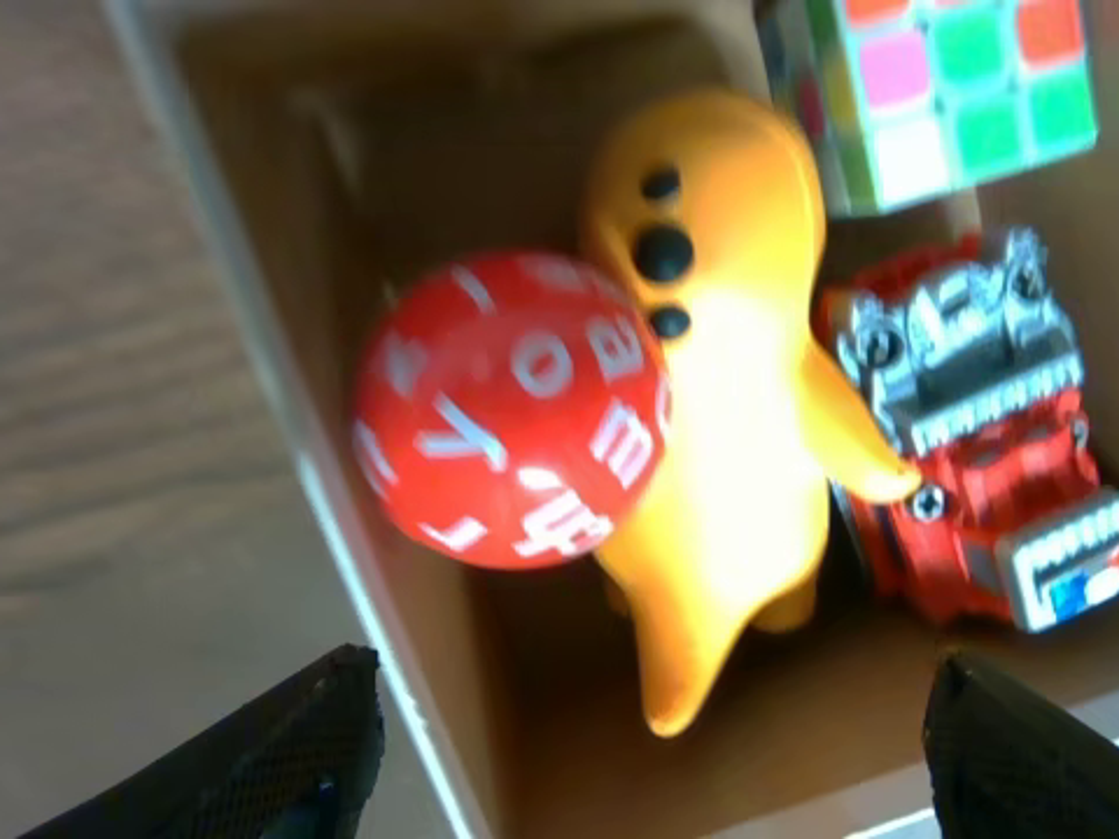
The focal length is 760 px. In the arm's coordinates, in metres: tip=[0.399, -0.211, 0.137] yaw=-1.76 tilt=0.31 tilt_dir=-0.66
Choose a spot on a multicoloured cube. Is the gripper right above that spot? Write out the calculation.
Multicoloured cube: pixel (933, 89)
Where the gripper would land: (601, 553)
Offset right in the picture ≈ 0.076 m
Offset up in the picture ≈ 0.093 m
Picture right, in the arm's axes = (cos(yaw), sin(yaw)) = (cos(-1.76), sin(-1.76)) = (-0.188, -0.982)
Picture up, in the arm's axes = (-sin(yaw), cos(yaw)) = (0.982, -0.188)
Move = offset right × picture right + offset up × picture up = 0.076 × (-0.188, -0.982) + 0.093 × (0.982, -0.188) = (0.077, -0.092) m
Goal = tip + move = (0.399, -0.211) + (0.077, -0.092) = (0.476, -0.303) m
Distance to move = √(0.077² + (-0.092)²) = 0.120 m
Lined up (within 0.02 m)? 0.120 ≥ 0.02, so no
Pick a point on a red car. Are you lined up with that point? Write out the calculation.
Red car: pixel (1005, 546)
Where the gripper would land: (601, 553)
Offset right in the picture ≈ 0.091 m
Offset up in the picture ≈ -0.007 m
Picture right, in the arm's axes = (cos(yaw), sin(yaw)) = (cos(-1.76), sin(-1.76)) = (-0.188, -0.982)
Picture up, in the arm's axes = (-sin(yaw), cos(yaw)) = (0.982, -0.188)
Move = offset right × picture right + offset up × picture up = 0.091 × (-0.188, -0.982) + (-0.007) × (0.982, -0.188) = (-0.024, -0.088) m
Goal = tip + move = (0.399, -0.211) + (-0.024, -0.088) = (0.375, -0.299) m
Distance to move = √((-0.024)² + (-0.088)²) = 0.091 m
Lined up (within 0.02 m)? 0.091 ≥ 0.02, so no
